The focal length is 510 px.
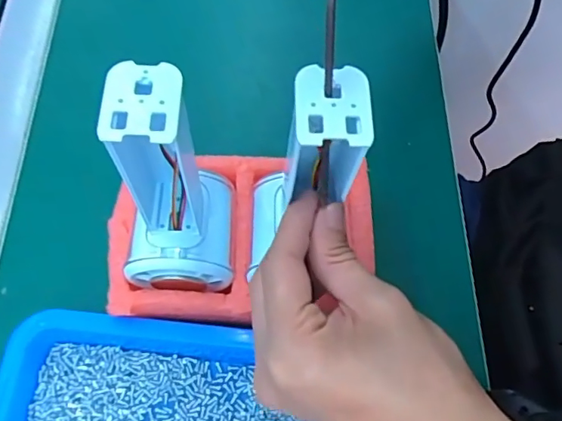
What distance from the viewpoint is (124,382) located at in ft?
0.93

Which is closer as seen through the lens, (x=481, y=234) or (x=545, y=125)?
(x=481, y=234)

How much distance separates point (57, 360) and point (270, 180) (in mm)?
155

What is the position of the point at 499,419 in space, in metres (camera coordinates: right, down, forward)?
(0.079, 0.075, 0.183)

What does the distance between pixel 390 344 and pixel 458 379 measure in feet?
0.09

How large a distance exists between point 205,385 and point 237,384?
0.02 meters

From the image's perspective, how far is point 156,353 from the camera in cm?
29.0

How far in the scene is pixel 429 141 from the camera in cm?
35.9

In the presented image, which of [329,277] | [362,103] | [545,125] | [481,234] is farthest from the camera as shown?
[545,125]

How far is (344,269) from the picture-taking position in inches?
8.08

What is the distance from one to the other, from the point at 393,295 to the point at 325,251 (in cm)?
3.3

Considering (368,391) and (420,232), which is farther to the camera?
(420,232)

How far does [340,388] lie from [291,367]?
1.8cm

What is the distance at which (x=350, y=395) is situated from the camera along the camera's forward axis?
0.572ft

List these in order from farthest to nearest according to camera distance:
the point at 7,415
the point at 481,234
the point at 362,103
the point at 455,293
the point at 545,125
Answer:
the point at 545,125
the point at 481,234
the point at 455,293
the point at 7,415
the point at 362,103

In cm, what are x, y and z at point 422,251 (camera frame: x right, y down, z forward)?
(9.2, 2.7, 33.0)

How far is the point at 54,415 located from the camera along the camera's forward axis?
0.890 ft

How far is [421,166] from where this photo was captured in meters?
0.35

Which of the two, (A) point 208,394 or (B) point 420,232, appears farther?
(B) point 420,232

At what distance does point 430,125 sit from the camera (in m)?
0.36

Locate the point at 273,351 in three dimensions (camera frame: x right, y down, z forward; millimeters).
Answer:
(-3, 49, 177)

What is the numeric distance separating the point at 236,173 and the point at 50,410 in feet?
0.54

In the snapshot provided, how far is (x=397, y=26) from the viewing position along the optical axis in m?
0.38
